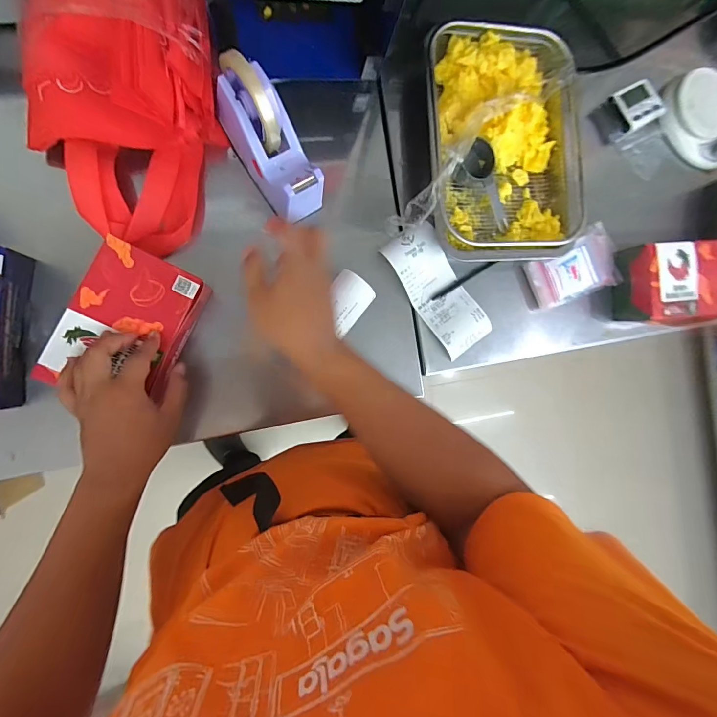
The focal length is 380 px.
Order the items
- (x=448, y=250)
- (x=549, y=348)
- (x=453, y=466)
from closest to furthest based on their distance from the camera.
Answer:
(x=453, y=466) → (x=448, y=250) → (x=549, y=348)

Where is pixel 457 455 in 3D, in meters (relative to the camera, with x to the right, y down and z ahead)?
(0.093, 0.091, 0.357)

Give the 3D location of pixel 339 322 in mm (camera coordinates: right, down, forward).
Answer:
(-24, -46, 480)

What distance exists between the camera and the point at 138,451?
366 millimetres

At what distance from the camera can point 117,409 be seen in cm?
35.4

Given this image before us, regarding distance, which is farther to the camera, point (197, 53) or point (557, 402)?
point (557, 402)

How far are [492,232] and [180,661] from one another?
0.576 meters

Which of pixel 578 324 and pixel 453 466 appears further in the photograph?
pixel 578 324

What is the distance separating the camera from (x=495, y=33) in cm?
50.8

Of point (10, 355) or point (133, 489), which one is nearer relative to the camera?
point (133, 489)

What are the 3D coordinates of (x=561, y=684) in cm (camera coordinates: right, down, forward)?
(9.2, 14.8, 17.3)

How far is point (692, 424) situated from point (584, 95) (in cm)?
158.6

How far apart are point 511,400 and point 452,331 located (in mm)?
1879

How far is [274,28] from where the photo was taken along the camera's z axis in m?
0.524

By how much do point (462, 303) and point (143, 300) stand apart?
410mm

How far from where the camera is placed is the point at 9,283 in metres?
0.413

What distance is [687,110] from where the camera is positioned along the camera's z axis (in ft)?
1.989

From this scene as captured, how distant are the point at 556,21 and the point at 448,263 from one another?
0.467 metres

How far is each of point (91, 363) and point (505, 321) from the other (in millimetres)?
527

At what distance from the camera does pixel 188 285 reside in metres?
0.429

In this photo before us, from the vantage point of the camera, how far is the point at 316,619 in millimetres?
249

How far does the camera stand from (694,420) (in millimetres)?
1683

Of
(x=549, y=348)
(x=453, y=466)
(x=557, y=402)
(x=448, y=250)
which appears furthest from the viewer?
(x=557, y=402)
